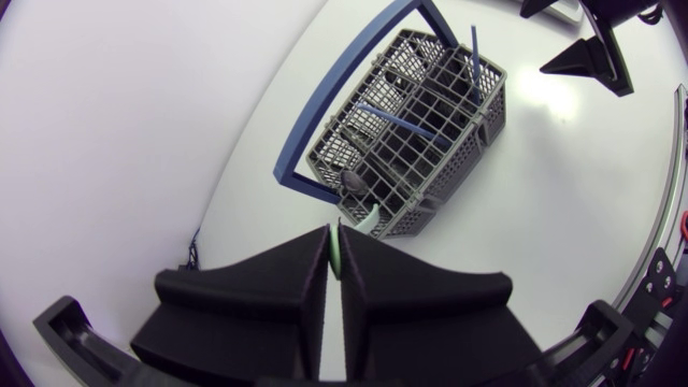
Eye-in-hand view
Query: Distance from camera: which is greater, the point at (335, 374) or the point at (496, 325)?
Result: the point at (335, 374)
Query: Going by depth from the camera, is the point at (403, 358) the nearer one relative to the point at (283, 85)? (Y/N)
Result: Y
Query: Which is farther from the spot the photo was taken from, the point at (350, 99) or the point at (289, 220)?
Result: the point at (289, 220)
